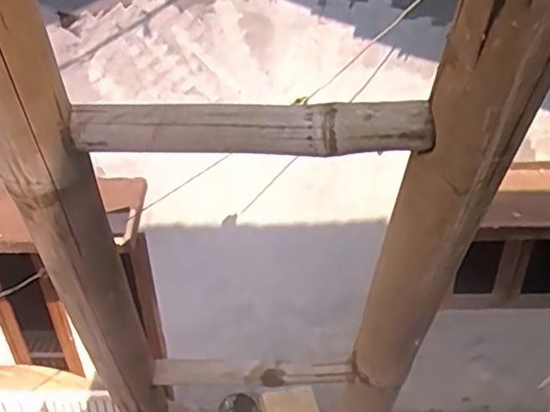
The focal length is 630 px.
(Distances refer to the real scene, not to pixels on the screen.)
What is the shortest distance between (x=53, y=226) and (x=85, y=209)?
29 mm

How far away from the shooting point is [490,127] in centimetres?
39.9

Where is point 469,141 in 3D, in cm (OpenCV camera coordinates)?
(12.6, -4.2, 41.1)

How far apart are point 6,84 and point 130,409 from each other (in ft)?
1.930

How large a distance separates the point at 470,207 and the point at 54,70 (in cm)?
30.9

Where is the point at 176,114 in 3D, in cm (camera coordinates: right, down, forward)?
(-7.1, -6.6, 45.0)

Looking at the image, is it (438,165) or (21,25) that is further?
(438,165)

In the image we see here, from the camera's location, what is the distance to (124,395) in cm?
80.0

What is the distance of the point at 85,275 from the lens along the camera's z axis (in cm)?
56.4

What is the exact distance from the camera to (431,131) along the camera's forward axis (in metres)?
0.432

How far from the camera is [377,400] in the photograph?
843 mm

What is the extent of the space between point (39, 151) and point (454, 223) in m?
0.313

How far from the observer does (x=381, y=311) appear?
64.5 cm

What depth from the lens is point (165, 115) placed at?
44.7 centimetres

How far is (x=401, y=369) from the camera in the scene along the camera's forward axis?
2.458 ft

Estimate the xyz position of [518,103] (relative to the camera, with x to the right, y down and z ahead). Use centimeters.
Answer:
(14.6, -6.2, 38.0)

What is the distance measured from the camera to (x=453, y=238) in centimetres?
50.0

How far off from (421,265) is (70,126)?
1.037ft

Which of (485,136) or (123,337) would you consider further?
(123,337)

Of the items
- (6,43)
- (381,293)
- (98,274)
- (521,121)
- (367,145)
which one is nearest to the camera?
(6,43)

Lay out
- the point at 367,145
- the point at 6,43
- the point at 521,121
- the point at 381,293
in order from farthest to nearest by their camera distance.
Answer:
the point at 381,293 → the point at 367,145 → the point at 521,121 → the point at 6,43

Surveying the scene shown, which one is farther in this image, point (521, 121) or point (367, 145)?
point (367, 145)

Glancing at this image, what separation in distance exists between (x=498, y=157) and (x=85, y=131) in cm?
28.8
